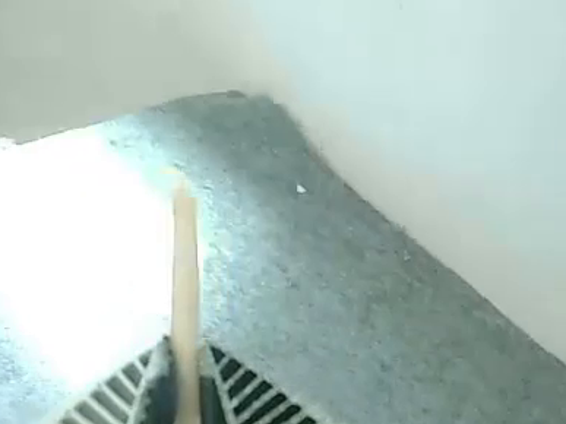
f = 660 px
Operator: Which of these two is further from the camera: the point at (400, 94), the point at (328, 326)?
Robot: The point at (400, 94)
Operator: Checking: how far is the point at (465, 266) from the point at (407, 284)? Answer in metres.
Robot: 0.080 meters
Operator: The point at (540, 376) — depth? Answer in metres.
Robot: 0.450 meters
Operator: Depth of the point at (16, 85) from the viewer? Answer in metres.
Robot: 0.864 meters
